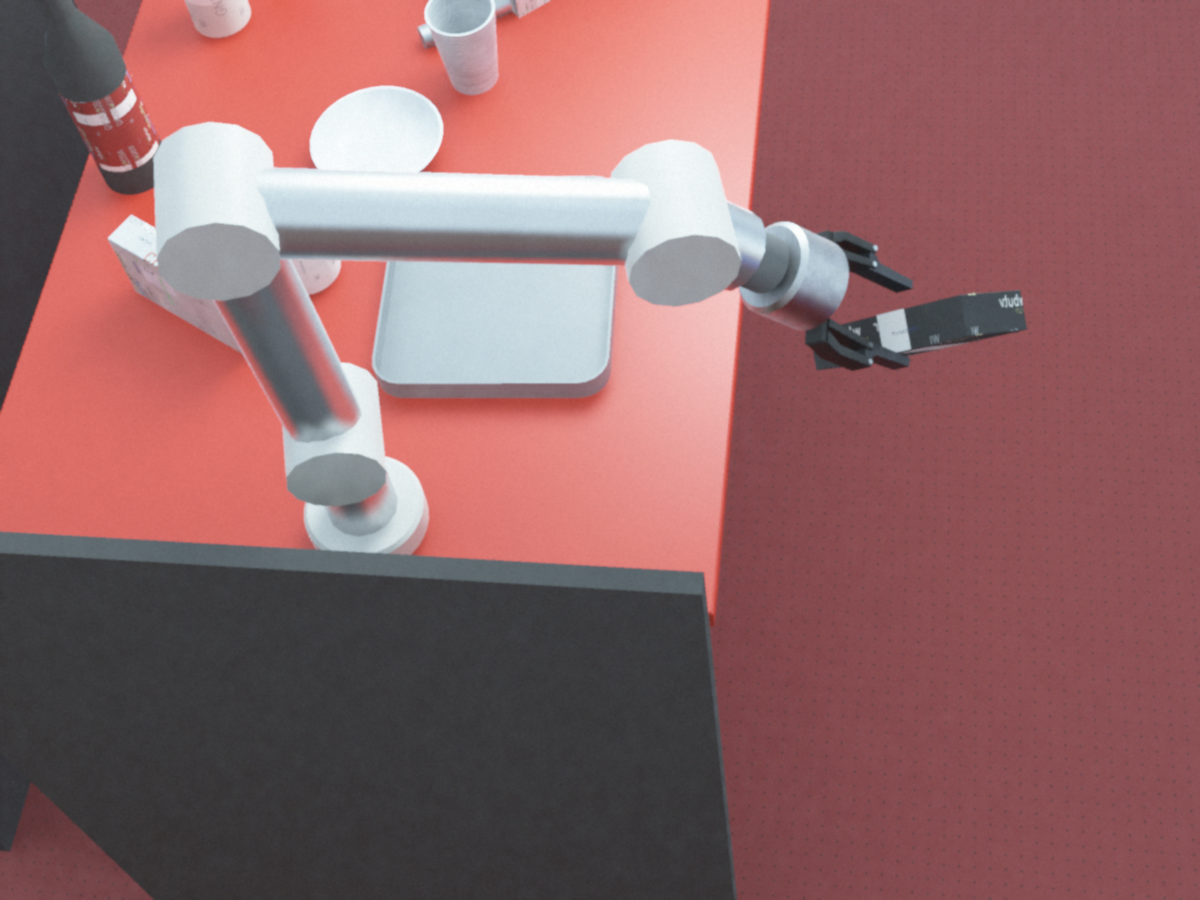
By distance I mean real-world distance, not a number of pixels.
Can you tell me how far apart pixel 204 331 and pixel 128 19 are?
180.1 centimetres

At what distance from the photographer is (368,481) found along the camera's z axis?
154.8cm

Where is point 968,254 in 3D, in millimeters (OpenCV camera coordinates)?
(617, -327, 2923)

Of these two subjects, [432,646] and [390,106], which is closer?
[432,646]

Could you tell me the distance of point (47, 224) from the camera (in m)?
2.555

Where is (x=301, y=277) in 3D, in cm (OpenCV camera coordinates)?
(-31.2, -18.0, 182.3)

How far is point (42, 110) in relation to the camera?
2522mm

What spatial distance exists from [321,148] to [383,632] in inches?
26.57

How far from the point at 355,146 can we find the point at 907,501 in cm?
113.0

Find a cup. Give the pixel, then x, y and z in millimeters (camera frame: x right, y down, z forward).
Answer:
(466, 42), at (-145, -444, 1900)

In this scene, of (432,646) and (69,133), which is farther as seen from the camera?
(69,133)

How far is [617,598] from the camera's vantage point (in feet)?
4.524

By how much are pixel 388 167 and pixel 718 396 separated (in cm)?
47.9

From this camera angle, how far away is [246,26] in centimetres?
207.6

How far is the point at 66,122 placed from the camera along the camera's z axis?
260.0 cm

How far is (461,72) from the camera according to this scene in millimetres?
1947

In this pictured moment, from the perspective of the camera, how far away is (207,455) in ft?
5.778

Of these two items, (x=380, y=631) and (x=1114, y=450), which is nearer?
(x=380, y=631)
